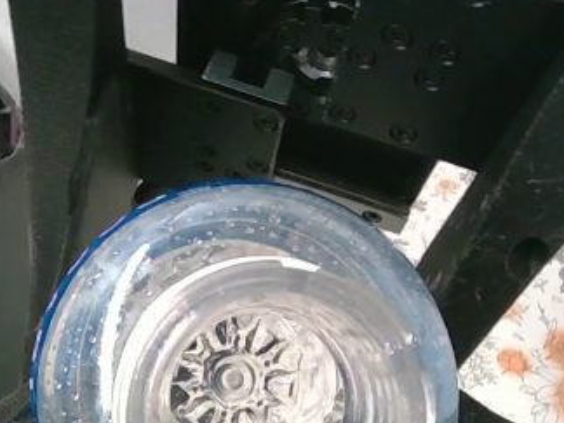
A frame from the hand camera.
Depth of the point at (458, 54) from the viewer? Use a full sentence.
In this image, the depth of the point at (458, 54) is roughly 13.2 cm.
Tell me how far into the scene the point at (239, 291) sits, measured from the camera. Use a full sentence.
The point at (239, 291) has a depth from the camera of 9.7 cm.
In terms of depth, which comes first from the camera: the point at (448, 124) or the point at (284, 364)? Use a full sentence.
For the point at (448, 124) versus the point at (284, 364), closer to the camera is the point at (284, 364).
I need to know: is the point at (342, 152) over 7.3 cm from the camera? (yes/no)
Yes
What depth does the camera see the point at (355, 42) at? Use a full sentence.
Along the camera's viewing axis, the point at (355, 42) is 13.9 cm out.
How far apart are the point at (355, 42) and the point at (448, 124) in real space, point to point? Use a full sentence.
The straight-line distance between the point at (355, 42) and the point at (448, 124) is 2.5 cm.
